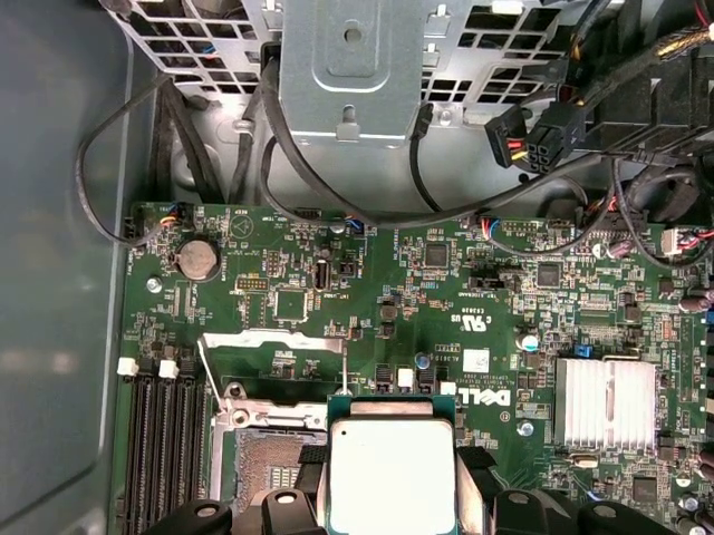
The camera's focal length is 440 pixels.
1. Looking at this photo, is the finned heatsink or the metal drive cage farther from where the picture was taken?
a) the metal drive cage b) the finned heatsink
b
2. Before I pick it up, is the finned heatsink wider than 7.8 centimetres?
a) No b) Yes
a
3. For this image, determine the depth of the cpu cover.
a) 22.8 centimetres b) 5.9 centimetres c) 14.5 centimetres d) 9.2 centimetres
a
